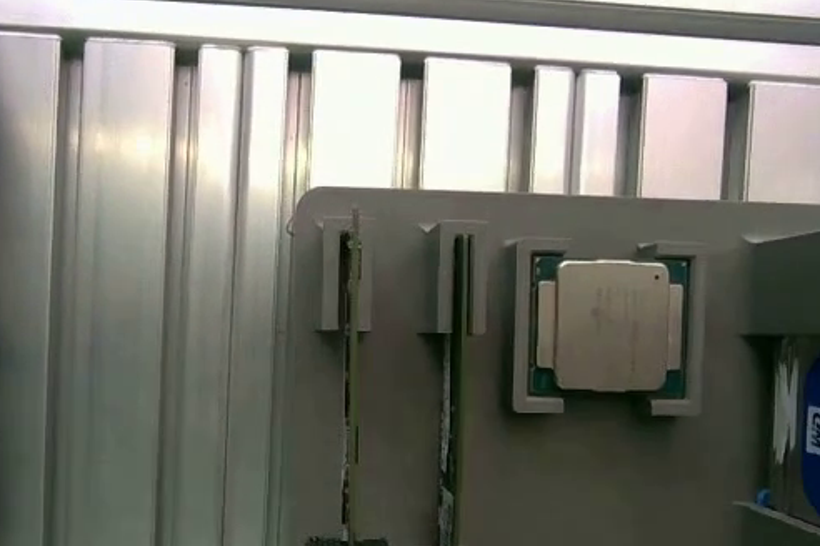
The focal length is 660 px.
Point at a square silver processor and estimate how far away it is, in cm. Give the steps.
Location: (607, 338)
Edges: (539, 324), (681, 328)
Size in pixels = sqrt((681 - 539)**2 + (328 - 324)**2) = 142 px
Physical size ~ 4.8 cm
Depth = focal length * physical size / size in pixels = 660 * 4.8 / 142 = 22.3 cm
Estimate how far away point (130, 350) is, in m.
0.232
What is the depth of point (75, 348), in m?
0.232
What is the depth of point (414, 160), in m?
0.236
